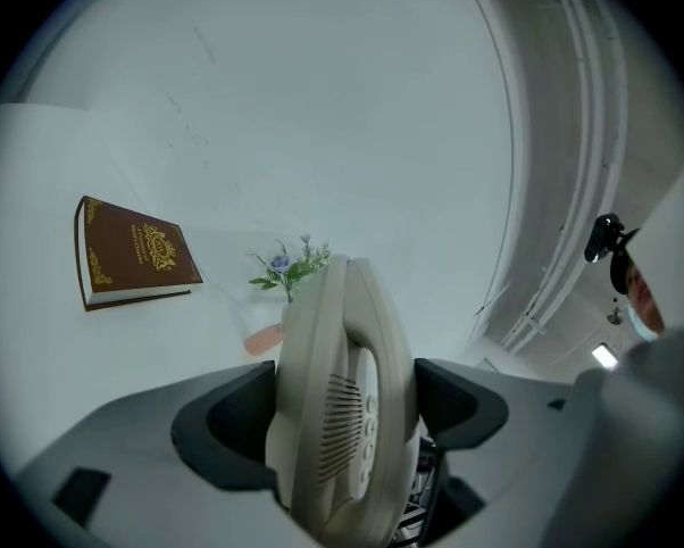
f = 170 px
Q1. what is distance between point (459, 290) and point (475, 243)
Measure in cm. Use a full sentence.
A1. A string stretched from point (459, 290) to point (475, 243) would measure 31.6 cm.

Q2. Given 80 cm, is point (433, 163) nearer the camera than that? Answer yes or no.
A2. yes

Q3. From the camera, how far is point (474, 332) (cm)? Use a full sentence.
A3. Seen from the camera, point (474, 332) lies at a depth of 167.9 cm.

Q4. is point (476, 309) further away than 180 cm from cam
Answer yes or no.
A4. no

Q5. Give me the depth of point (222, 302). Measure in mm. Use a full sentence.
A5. The distance from the camera to point (222, 302) is 390 mm.

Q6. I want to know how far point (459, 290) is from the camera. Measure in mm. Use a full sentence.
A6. The depth of point (459, 290) is 934 mm.

